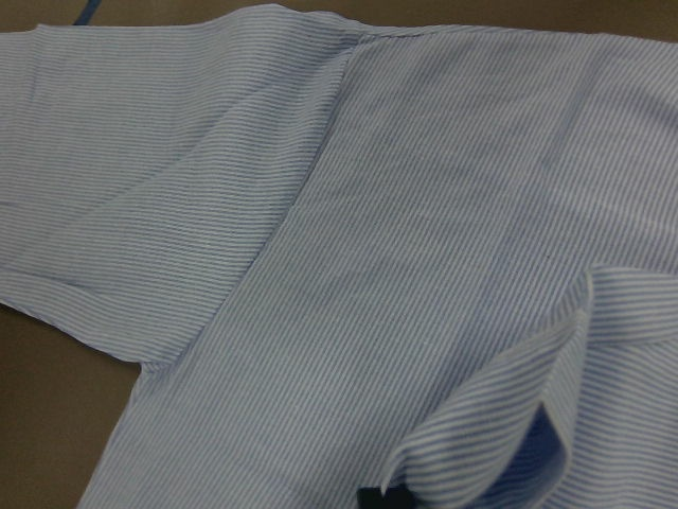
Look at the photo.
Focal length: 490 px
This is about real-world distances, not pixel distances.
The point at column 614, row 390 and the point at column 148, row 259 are 23.9 centimetres apart.
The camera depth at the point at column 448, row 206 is 25.0 centimetres.
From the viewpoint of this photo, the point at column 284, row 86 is 28.6 centimetres away.
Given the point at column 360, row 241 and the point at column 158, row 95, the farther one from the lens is the point at column 158, row 95.
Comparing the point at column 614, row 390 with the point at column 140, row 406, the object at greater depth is the point at column 140, row 406.
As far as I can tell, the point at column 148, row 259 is 27.3 centimetres from the camera.
